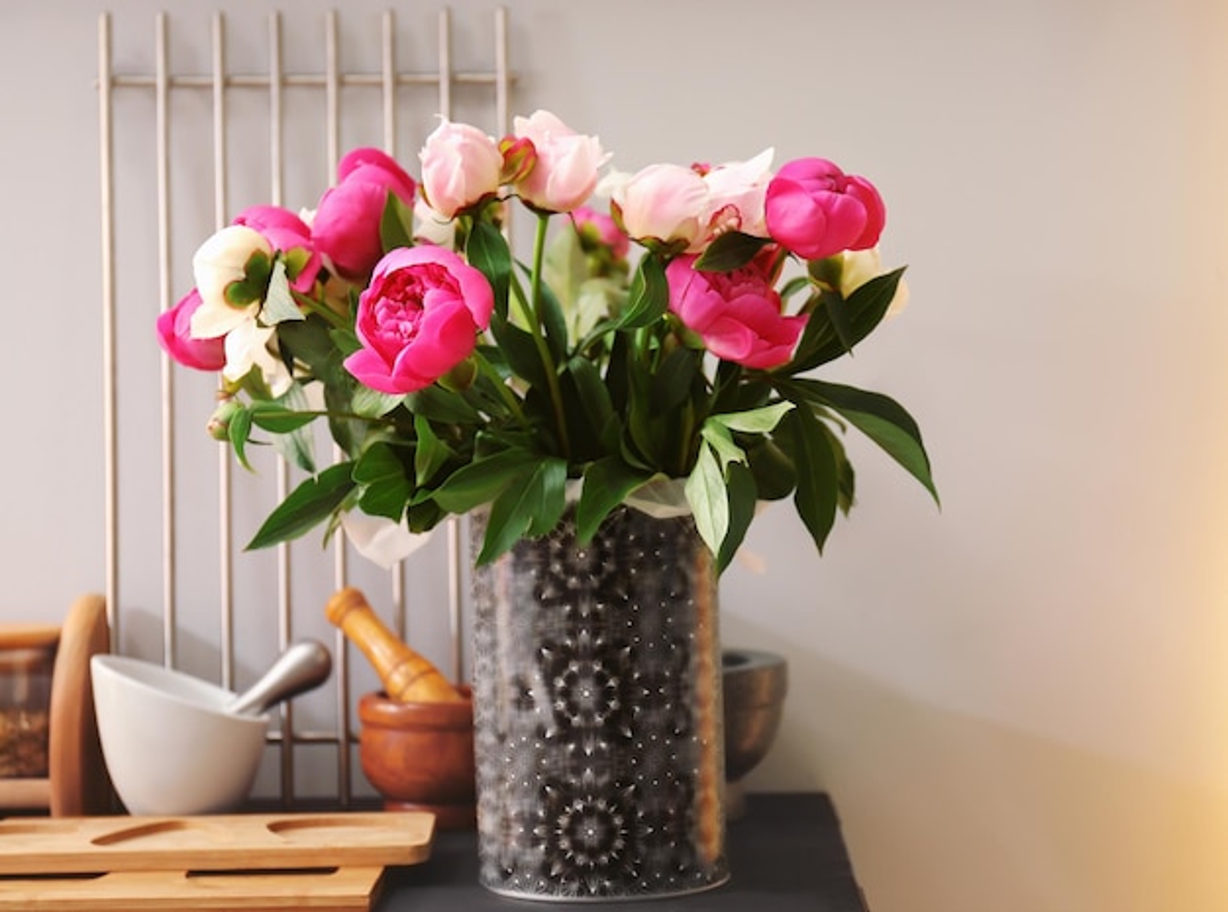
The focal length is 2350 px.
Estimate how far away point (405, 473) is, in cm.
147.4
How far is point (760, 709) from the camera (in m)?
1.698
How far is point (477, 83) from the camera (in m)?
1.875
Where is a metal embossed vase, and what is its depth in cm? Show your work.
Pixel: (599, 714)
Edges: (599, 899), (611, 514)
Apparent size = sqrt((611 - 599)**2 + (899 - 514)**2) = 385 px
Real size ~ 24.3 cm
Depth = focal length * real size / apparent size = 2350 * 24.3 / 385 = 148.3 cm
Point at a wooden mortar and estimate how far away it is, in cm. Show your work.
Pixel: (420, 756)
Edges: (371, 693), (475, 824)
Apparent size = sqrt((475 - 371)**2 + (824 - 693)**2) = 167 px
Real size ~ 11.8 cm
Depth = focal length * real size / apparent size = 2350 * 11.8 / 167 = 166.0 cm
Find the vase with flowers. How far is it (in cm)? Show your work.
Pixel: (565, 442)
Edges: (465, 124), (695, 883)
Apparent size = sqrt((695 - 465)**2 + (883 - 124)**2) = 793 px
Real size ~ 49.9 cm
Depth = focal length * real size / apparent size = 2350 * 49.9 / 793 = 147.9 cm
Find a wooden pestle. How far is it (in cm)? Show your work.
Pixel: (387, 652)
Edges: (332, 597), (458, 701)
Apparent size = sqrt((458 - 332)**2 + (701 - 597)**2) = 163 px
Real size ~ 11.8 cm
Depth = focal length * real size / apparent size = 2350 * 11.8 / 163 = 170.1 cm
